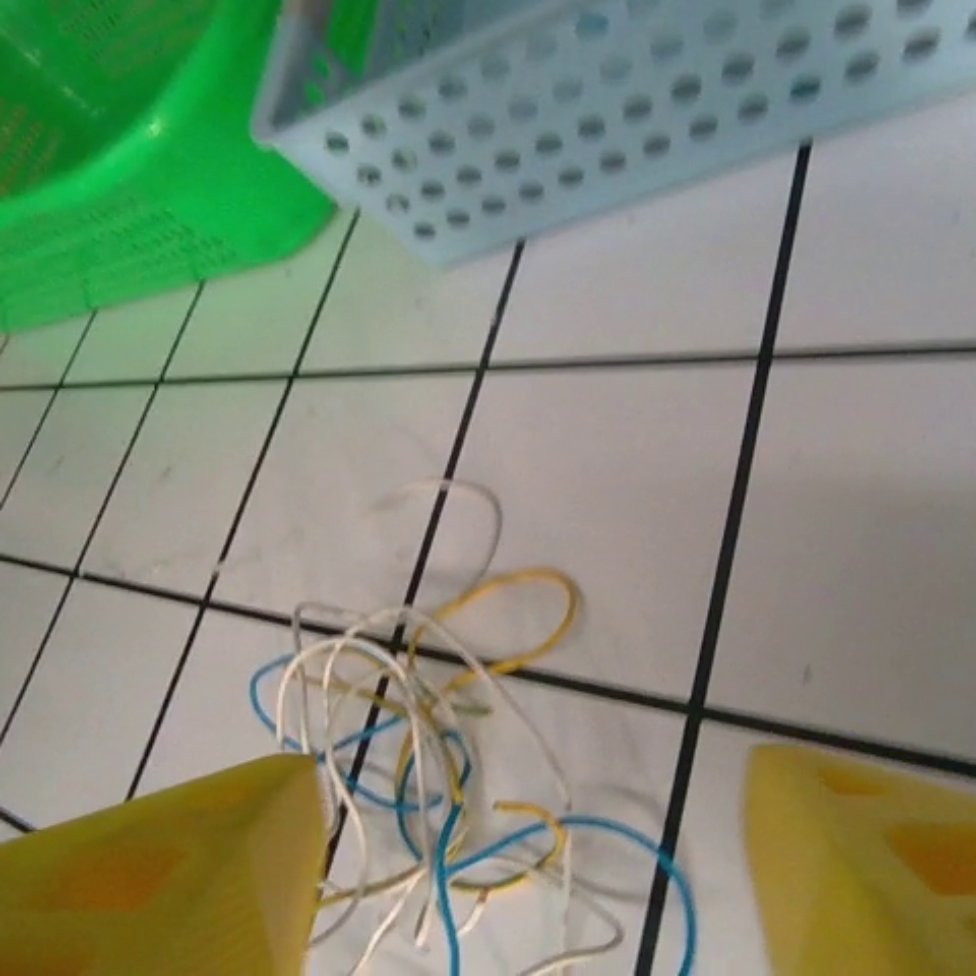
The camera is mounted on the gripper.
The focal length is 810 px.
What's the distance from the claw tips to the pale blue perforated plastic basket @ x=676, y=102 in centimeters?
20.9 cm
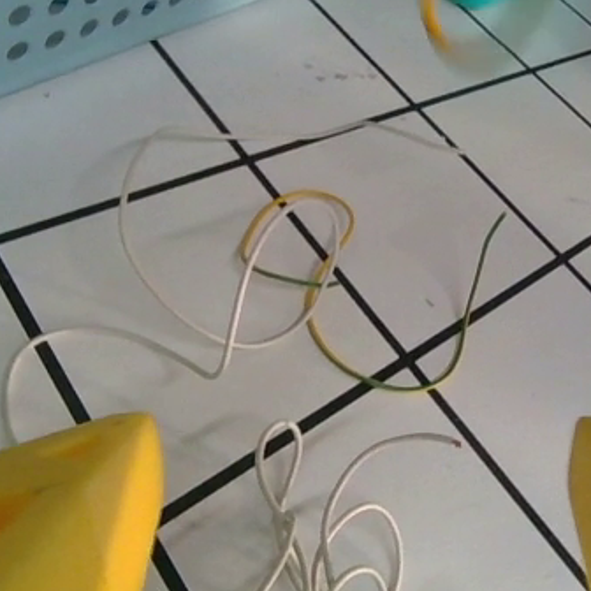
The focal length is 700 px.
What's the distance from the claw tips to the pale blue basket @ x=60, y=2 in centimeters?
20.9 cm
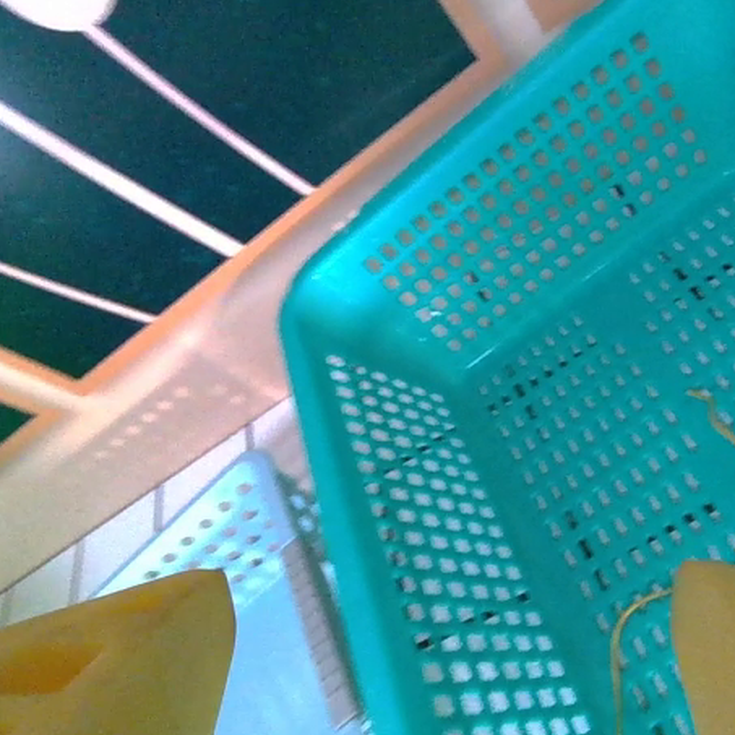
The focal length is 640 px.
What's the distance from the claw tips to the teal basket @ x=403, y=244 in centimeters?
24.0 cm
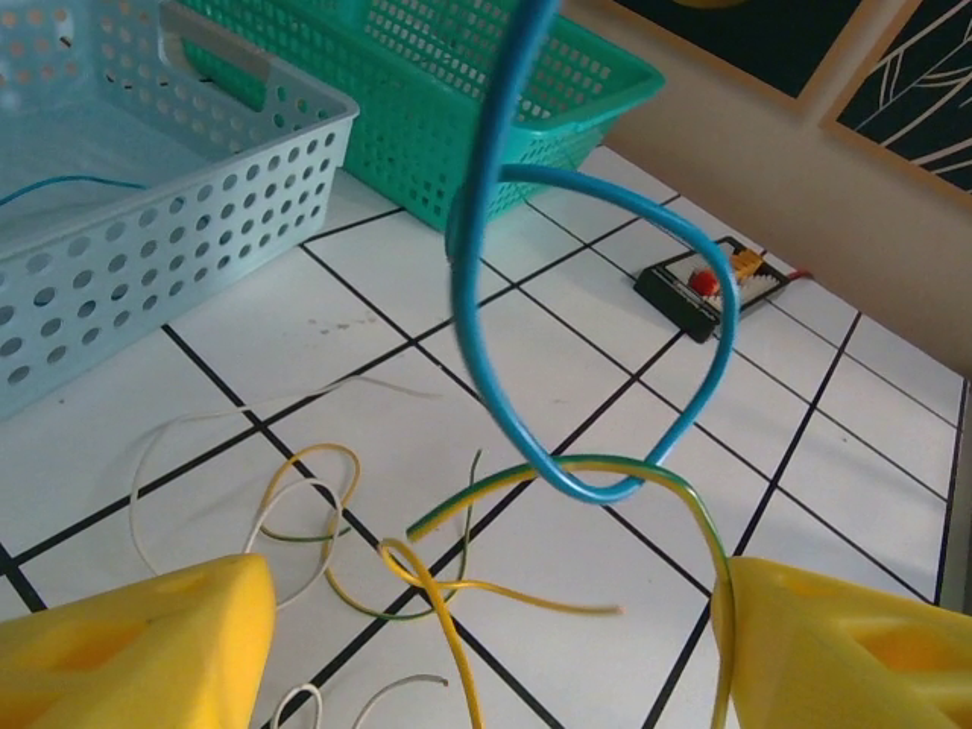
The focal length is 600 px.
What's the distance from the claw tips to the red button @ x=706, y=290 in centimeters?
39.2 cm
